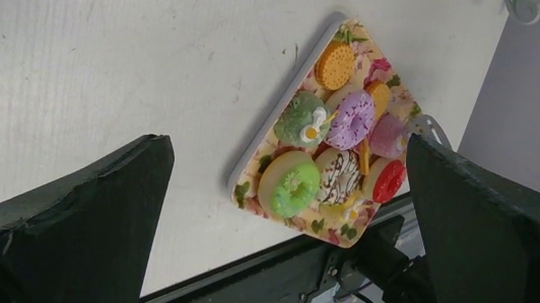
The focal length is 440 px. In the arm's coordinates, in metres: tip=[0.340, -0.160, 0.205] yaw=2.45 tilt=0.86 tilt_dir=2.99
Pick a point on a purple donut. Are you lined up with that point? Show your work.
Purple donut: at (351, 125)
Spot straight below the gripper: (76, 20)
Gap right in the image ~ 0.236 m
Gap up in the image ~ -0.161 m
Image right, in the arm's axes = (cos(yaw), sin(yaw)) = (cos(2.45), sin(2.45)) = (-0.770, 0.638)
Image up, in the arm's axes = (-sin(yaw), cos(yaw)) = (-0.638, -0.770)
Move = gap right * image right + gap up * image up = 0.236 * (-0.770, 0.638) + (-0.161) * (-0.638, -0.770) = (-0.079, 0.275) m
Goal = tip + move = (0.340, -0.160) + (-0.079, 0.275) = (0.261, 0.115) m
Distance to move = sqrt((-0.079)**2 + 0.275**2) = 0.286 m
Lined up (within 0.02 m)? 0.286 >= 0.02, so no
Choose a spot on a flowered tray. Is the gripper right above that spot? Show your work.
Flowered tray: at (324, 228)
Spot straight below the gripper: (76, 20)
Gap right in the image ~ 0.238 m
Gap up in the image ~ -0.331 m
Image right, in the arm's axes = (cos(yaw), sin(yaw)) = (cos(2.45), sin(2.45)) = (-0.770, 0.638)
Image up, in the arm's axes = (-sin(yaw), cos(yaw)) = (-0.638, -0.770)
Move = gap right * image right + gap up * image up = 0.238 * (-0.770, 0.638) + (-0.331) * (-0.638, -0.770) = (0.028, 0.407) m
Goal = tip + move = (0.340, -0.160) + (0.028, 0.407) = (0.368, 0.247) m
Distance to move = sqrt(0.028**2 + 0.407**2) = 0.408 m
Lined up (within 0.02 m)? 0.408 >= 0.02, so no
